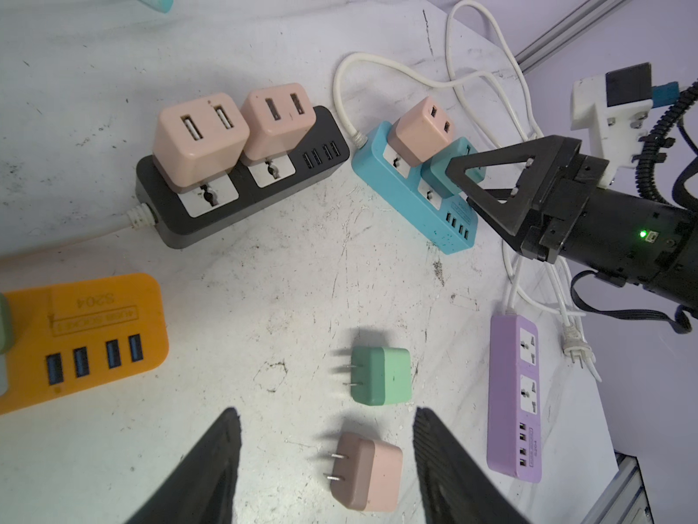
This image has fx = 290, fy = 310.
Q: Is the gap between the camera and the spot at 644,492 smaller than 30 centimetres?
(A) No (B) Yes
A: A
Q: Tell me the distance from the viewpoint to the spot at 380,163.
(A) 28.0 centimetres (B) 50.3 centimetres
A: A
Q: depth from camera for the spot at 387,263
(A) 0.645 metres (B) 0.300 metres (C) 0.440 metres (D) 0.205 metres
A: B
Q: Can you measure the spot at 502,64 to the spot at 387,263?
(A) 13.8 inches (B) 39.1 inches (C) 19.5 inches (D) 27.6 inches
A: C
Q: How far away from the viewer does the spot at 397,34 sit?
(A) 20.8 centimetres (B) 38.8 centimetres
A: B
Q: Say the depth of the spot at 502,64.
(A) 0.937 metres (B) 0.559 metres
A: B
